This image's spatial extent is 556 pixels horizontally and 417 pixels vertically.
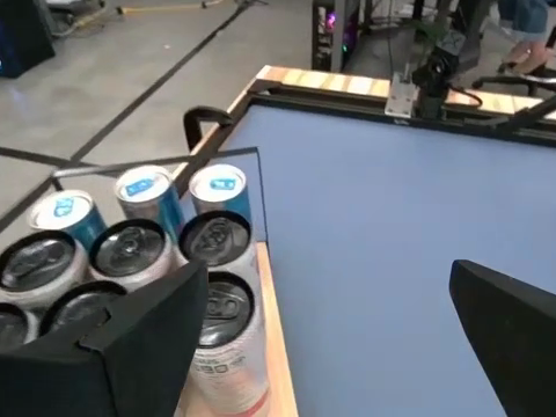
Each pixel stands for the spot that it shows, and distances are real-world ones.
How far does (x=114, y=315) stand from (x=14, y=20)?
354.4cm

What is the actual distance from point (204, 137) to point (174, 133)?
148.6 cm

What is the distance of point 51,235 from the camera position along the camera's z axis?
27.6cm

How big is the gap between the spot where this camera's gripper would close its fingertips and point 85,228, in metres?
0.279

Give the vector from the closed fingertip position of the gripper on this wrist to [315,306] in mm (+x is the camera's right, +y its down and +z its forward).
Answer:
(34, 106, 371)

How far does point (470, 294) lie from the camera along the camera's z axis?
0.308 feet

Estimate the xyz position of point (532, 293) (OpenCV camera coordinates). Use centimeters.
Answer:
(5.6, 1.9, 7.9)

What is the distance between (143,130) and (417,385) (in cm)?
210.9

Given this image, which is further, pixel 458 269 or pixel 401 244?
pixel 401 244

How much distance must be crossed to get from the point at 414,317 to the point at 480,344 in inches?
15.96

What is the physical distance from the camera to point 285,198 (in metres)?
0.620

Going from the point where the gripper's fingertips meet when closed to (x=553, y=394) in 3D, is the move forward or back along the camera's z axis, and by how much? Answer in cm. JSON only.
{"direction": "back", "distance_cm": 4.1}

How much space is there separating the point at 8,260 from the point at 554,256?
637 mm

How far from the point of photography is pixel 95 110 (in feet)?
7.946

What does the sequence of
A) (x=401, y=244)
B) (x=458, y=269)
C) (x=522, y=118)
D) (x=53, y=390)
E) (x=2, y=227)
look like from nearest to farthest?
(x=53, y=390), (x=458, y=269), (x=401, y=244), (x=522, y=118), (x=2, y=227)

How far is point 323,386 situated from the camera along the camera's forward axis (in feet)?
1.318

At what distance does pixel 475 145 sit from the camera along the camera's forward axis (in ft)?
2.351

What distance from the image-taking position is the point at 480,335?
0.295ft

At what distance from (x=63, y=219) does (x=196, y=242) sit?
13.1 centimetres

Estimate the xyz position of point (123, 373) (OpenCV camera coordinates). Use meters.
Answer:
(-0.027, 0.029, 0.066)

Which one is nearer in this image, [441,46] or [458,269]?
[458,269]

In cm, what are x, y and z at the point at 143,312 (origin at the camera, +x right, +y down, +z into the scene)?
(-2.6, 2.0, 7.3)

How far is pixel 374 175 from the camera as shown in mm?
655

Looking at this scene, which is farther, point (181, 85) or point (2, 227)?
point (181, 85)

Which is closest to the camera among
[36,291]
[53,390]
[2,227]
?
[53,390]

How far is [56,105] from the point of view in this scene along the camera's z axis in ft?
8.207

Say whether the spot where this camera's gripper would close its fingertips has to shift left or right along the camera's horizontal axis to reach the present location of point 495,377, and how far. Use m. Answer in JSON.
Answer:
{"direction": "right", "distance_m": 0.036}
